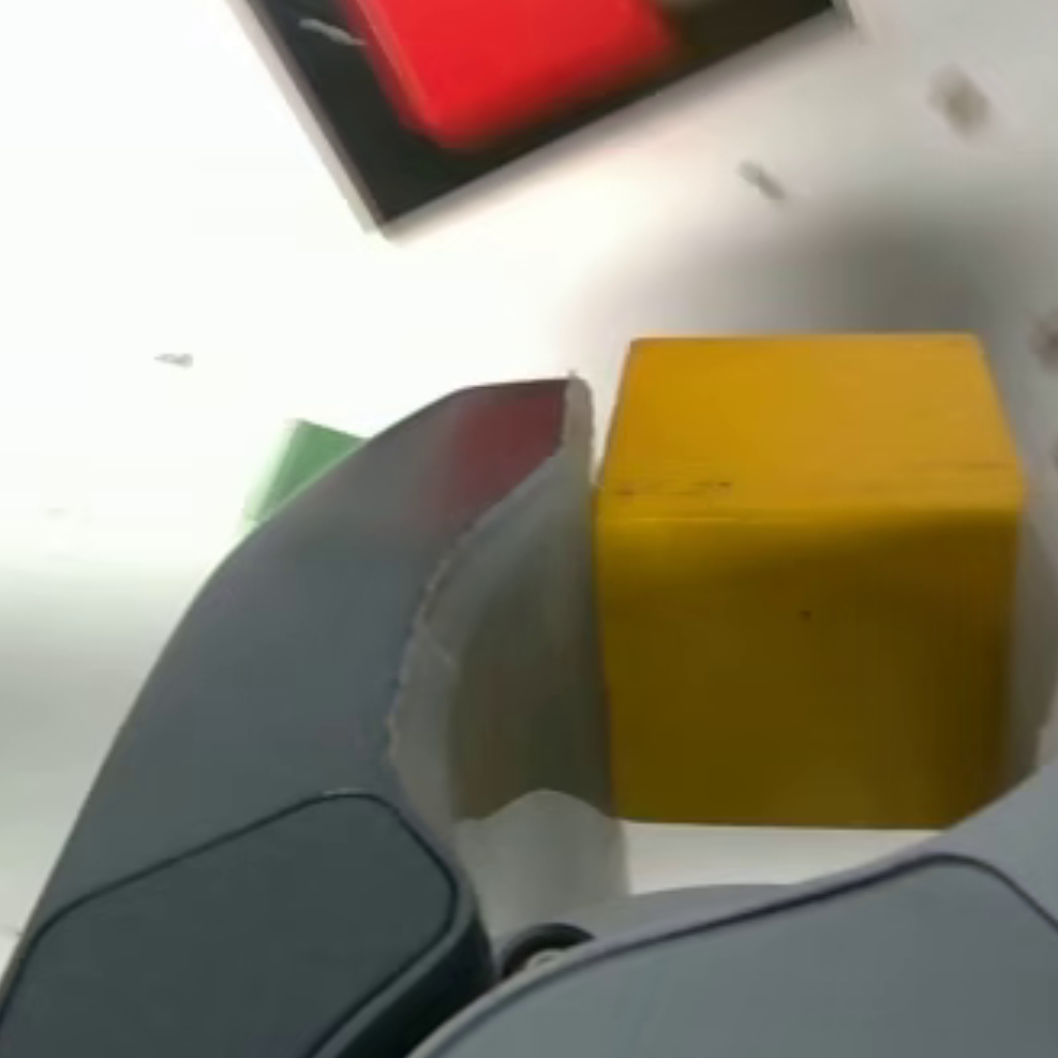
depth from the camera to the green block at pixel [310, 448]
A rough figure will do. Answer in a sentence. The depth at the green block at pixel [310, 448] is 27 centimeters.
